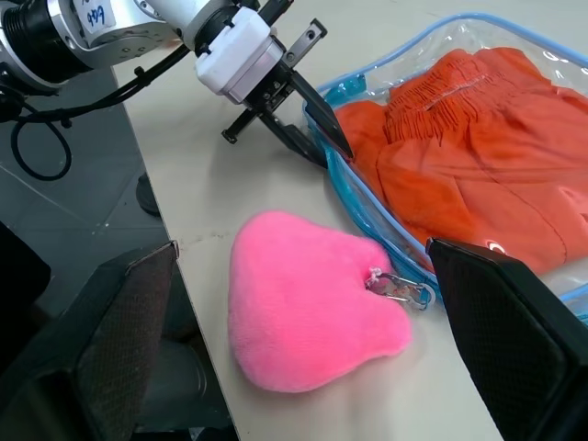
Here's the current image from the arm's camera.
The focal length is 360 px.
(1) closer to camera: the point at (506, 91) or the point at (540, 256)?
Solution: point at (540, 256)
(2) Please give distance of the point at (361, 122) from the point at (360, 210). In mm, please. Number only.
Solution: 97
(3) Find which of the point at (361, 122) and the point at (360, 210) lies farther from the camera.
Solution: point at (361, 122)
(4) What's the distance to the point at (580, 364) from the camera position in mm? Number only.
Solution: 54
